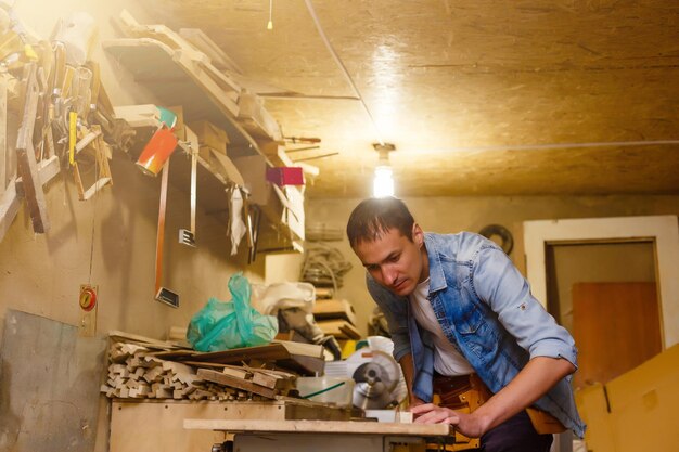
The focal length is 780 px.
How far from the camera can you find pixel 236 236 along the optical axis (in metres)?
3.34

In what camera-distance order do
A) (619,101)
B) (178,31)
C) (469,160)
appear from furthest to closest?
(469,160) → (619,101) → (178,31)

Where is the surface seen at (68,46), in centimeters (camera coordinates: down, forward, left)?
(-55, 238, 82)

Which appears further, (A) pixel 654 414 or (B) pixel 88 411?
(A) pixel 654 414

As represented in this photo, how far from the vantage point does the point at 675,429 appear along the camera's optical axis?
394 cm

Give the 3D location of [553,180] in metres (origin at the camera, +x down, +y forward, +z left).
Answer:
(-0.33, 5.60, -1.53)

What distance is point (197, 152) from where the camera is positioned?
3.03 meters

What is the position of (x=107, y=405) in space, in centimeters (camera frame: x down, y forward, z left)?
(64, 276, 82)

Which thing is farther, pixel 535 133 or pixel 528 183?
pixel 528 183

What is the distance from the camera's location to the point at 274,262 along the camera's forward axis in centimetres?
539

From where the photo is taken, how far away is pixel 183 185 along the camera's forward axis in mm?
3430

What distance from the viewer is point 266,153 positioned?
3.87m

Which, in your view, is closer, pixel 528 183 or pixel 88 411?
pixel 88 411

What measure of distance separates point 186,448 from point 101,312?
569 millimetres

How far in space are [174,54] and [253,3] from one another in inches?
19.1

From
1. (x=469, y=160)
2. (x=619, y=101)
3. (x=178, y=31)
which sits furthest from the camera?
(x=469, y=160)

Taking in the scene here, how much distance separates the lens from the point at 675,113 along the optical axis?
4.28 m

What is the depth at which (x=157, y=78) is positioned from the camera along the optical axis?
308cm

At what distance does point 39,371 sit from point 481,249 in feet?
4.38

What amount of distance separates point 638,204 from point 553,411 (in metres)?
4.13

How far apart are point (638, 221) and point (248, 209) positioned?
9.80 feet

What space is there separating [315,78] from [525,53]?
3.34 feet

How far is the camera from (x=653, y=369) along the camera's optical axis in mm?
4492
